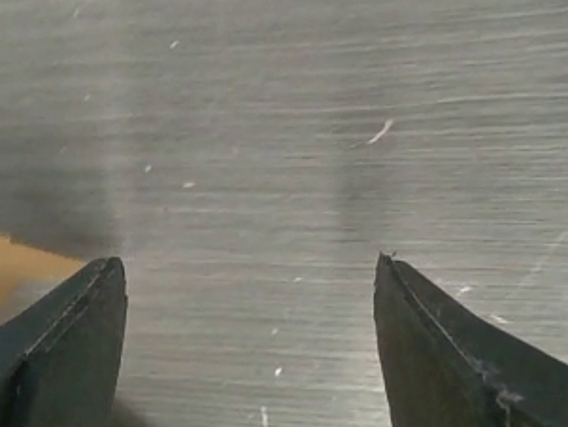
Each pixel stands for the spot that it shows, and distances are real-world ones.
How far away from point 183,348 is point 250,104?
114 mm

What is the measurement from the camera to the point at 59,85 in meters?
0.348

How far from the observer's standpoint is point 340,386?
1.049 feet

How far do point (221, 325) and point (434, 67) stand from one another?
0.474 feet

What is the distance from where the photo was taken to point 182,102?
33.3 cm

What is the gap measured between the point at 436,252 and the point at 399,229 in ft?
0.058

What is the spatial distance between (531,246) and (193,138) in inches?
5.92

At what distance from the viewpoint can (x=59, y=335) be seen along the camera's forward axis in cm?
10.2

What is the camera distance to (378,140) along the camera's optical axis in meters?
0.311

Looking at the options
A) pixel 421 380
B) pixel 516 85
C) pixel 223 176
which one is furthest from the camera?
pixel 223 176

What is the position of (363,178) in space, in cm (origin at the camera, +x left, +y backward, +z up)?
(-3.3, -31.4, 1.5)

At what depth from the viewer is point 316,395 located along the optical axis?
0.322 meters

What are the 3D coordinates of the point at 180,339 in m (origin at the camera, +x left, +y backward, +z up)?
(0.047, -0.338, -0.057)

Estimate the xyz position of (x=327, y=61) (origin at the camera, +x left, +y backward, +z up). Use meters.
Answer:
(-0.018, -0.315, 0.065)

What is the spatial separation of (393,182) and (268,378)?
101 millimetres

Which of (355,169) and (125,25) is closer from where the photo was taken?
(355,169)

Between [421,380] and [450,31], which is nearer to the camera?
[421,380]

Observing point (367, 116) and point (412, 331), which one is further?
point (367, 116)

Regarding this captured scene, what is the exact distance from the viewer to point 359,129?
31.3 cm

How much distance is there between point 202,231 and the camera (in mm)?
333

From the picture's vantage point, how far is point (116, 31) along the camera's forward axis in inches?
13.39

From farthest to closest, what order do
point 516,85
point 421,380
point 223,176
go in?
point 223,176, point 516,85, point 421,380

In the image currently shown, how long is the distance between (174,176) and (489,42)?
14.7 centimetres
